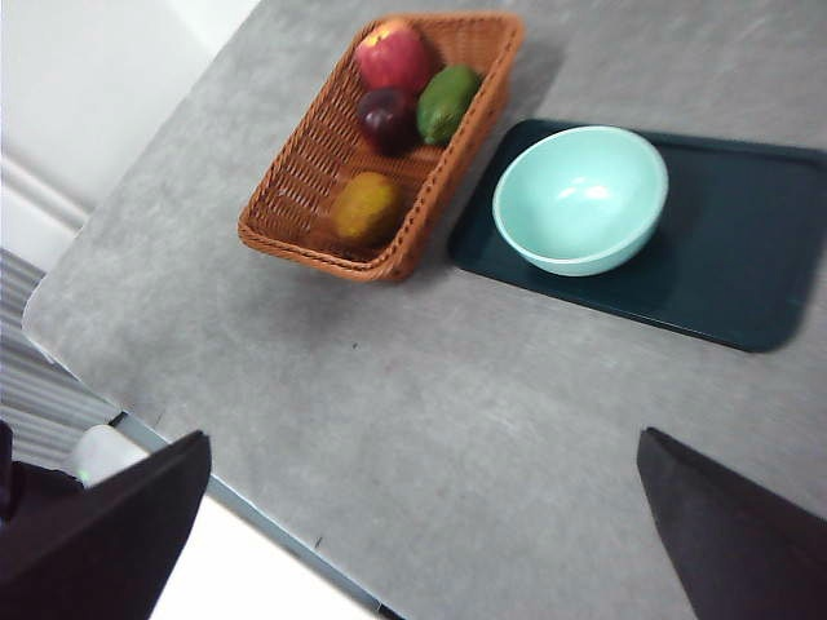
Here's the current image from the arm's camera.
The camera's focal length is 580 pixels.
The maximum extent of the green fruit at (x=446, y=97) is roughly 0.08 m.
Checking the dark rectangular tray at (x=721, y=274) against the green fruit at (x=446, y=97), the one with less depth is the dark rectangular tray.
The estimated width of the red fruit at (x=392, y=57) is 0.07 m.
